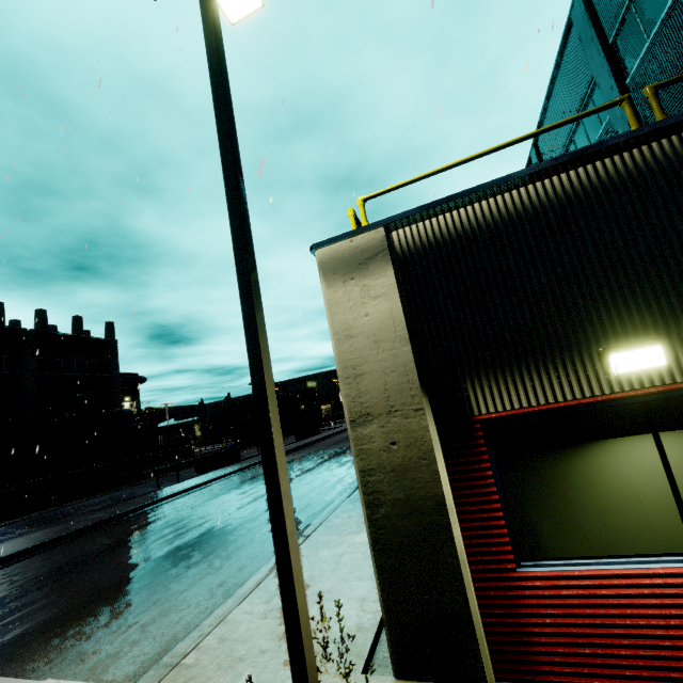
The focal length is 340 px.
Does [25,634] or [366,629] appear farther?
[25,634]

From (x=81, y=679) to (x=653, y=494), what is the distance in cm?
774

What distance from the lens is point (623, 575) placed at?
3.19m

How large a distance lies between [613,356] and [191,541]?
461 inches

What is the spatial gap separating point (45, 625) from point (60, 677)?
2.48m

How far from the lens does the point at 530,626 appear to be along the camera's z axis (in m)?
3.38

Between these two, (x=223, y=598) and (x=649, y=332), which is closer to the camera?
(x=649, y=332)

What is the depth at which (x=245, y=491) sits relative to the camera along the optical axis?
16.7 meters

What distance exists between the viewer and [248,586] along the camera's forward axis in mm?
6168

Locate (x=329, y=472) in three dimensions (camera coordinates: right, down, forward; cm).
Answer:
(-63, 672, 1756)

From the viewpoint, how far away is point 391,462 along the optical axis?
12.5 feet

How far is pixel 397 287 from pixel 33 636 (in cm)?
927

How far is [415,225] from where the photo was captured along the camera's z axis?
4.25m

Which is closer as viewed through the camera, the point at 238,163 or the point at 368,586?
the point at 238,163

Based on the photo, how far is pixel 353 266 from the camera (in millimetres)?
4242

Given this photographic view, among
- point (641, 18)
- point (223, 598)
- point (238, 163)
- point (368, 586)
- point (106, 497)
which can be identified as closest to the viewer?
point (238, 163)

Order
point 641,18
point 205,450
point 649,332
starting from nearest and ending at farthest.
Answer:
point 649,332 < point 641,18 < point 205,450

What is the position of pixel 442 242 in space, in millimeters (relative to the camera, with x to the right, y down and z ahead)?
(1216, -1190, 4117)

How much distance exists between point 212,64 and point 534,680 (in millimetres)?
7765

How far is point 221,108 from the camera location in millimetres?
4230

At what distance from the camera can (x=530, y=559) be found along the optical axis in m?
3.53

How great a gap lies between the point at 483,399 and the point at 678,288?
6.87 feet

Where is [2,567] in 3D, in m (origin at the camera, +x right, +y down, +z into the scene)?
(-11.23, 7.48, 11.32)
